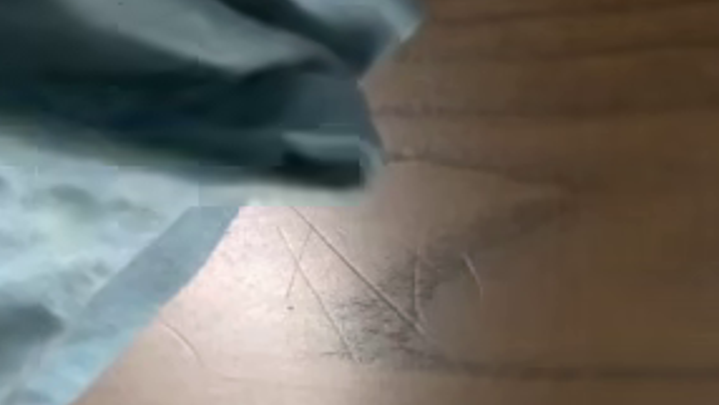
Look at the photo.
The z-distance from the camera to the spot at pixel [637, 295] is 7.5 inches.
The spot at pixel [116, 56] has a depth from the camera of 6.1 inches.
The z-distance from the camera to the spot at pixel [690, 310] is 7.6 inches.
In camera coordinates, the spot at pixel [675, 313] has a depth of 7.6 inches.
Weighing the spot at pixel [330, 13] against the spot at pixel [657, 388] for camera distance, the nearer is the spot at pixel [330, 13].
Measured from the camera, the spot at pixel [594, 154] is 6.8 inches away.
